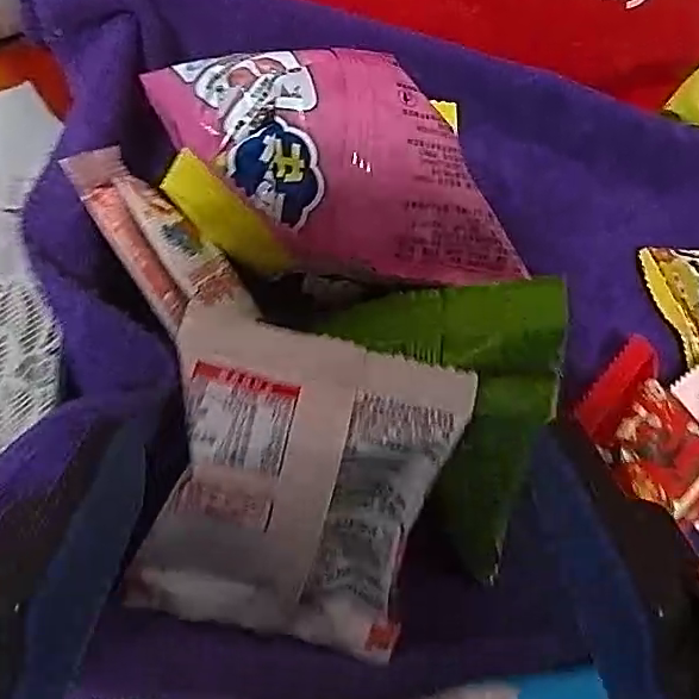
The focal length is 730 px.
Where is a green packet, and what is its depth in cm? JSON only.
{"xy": [468, 332], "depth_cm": 16.7}
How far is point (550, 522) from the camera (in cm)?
10.1
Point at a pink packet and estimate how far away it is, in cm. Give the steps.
Pixel: (350, 153)
Edge pixels: (272, 234), (424, 92)
Size in pixels = √((424 - 272)² + (234 - 92)²) = 208 px
Real size ≈ 5.4 cm
Distance from the camera = focal length · real size / size in pixels = 730 · 5.4 / 208 = 19.0 cm
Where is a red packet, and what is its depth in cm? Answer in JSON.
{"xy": [654, 444], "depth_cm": 20.6}
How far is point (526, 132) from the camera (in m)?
0.284
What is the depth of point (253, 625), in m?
0.153
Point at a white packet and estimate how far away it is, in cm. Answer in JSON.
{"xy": [300, 463], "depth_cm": 14.8}
